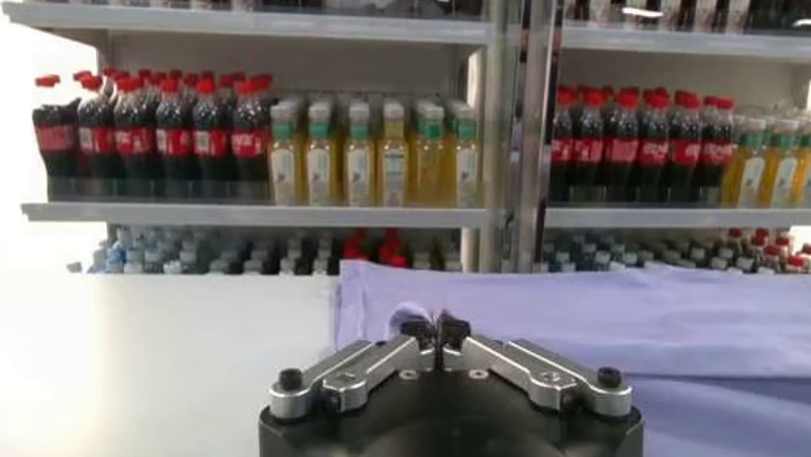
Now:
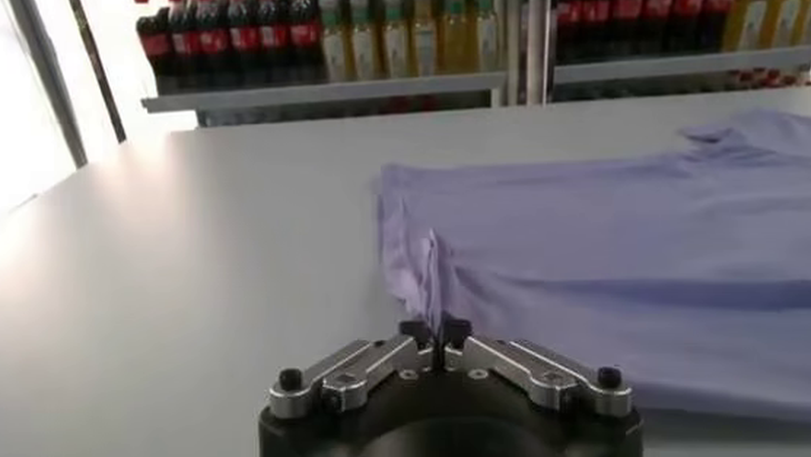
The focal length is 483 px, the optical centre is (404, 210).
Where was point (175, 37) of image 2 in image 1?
[82, 131]
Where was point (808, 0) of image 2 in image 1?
[804, 162]
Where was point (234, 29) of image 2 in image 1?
[160, 130]
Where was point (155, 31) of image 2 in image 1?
[57, 122]
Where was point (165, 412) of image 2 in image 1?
out of view
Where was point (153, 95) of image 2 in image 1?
[41, 201]
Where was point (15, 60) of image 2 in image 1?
out of view
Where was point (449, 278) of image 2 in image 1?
out of view
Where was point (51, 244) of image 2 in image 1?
out of view
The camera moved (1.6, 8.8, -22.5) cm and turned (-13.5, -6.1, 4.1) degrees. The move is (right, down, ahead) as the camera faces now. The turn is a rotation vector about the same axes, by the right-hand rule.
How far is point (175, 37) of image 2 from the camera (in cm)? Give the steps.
Same point in image 1: (82, 131)
Lens distortion: small
With the camera's turn undone = (82, 131) rotated by (13.5, 6.1, -4.1) degrees = (126, 39)
Parallax in x = 126 − 175 = -49 px
Pixels from centre = 126 − 404 = -278 px
Depth = (focal length × move right − pixels from centre × move ahead) ÷ parallax = (483 × 1.6 − (-278) × (-22.5)) ÷ (-49) = (772.8 − 6255) ÷ (-49) = -5482.2 ÷ (-49) = 111.9 cm
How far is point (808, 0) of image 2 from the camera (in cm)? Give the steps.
Same point in image 1: (804, 162)
Lens distortion: small
With the camera's turn undone = (804, 162) rotated by (13.5, 6.1, -4.1) degrees = (921, -7)
Parallax in x = 921 − 808 = 113 px
Pixels from centre = 921 − 404 = 517 px
Depth = (focal length × move right − pixels from centre × move ahead) ÷ parallax = (483 × 1.6 − 517 × (-22.5)) ÷ 113 = (772.8 − (-11632.5)) ÷ 113 = 12405.3 ÷ 113 = 109.8 cm
